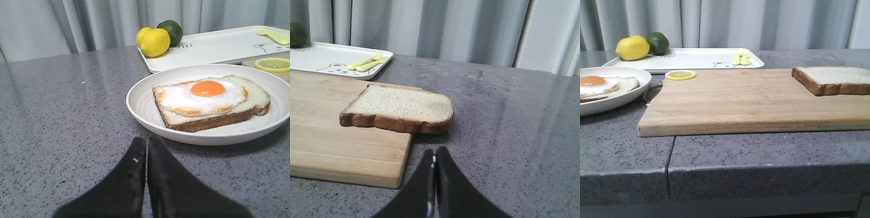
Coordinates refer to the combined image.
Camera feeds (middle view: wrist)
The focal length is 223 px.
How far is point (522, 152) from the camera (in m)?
0.298
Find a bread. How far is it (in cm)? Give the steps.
Pixel: (401, 109)
Endpoints: (349, 103), (453, 114)
Apparent size = sqrt((453 - 349)^2 + (114 - 103)^2) = 105 px
True size ≈ 13.8 cm
Depth = focal length * true size / apparent size = 223 * 13.8 / 105 = 29.3 cm
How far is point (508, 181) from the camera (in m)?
0.243
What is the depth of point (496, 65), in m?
0.765
